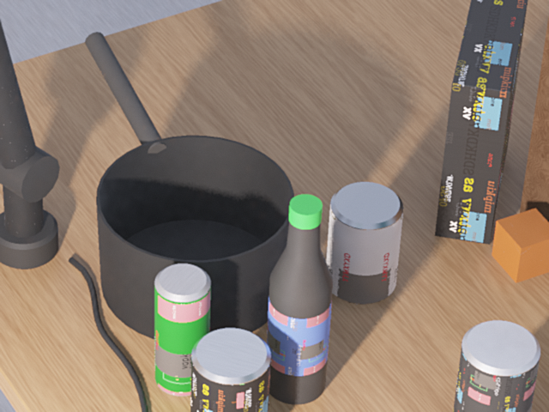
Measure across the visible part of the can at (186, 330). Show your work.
Physical size ≈ 5.1 cm
Edge pixels: (155, 330), (208, 330)
Apparent size = 208 - 155 = 53 px
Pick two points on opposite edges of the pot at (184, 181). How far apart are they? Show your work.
Physical size ≈ 19.2 cm
Edge pixels: (98, 187), (286, 175)
Apparent size = √((286 - 98)² + (187 - 175)²) = 188 px
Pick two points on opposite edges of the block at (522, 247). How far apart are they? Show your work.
Physical size ≈ 6.8 cm
Edge pixels: (512, 215), (532, 276)
Apparent size = √((532 - 512)² + (276 - 215)²) = 64 px
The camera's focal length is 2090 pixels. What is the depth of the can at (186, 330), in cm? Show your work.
Distance = focal length × physical size / apparent size = 2090 × 5.1 / 53 = 201.1 cm
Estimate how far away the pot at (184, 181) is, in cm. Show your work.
Distance = focal length × physical size / apparent size = 2090 × 19.2 / 188 = 213.4 cm
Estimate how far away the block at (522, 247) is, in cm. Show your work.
Distance = focal length × physical size / apparent size = 2090 × 6.8 / 64 = 222.1 cm
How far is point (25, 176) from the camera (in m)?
2.10
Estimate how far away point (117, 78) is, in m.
2.23
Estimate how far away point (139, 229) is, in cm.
223.0
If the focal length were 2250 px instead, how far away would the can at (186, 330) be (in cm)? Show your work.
Distance = focal length × physical size / apparent size = 2250 × 5.1 / 53 = 216.5 cm
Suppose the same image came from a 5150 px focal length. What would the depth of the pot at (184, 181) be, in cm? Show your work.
Distance = focal length × physical size / apparent size = 5150 × 19.2 / 188 = 526.0 cm
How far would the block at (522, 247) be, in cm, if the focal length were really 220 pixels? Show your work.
Distance = focal length × physical size / apparent size = 220 × 6.8 / 64 = 23.4 cm
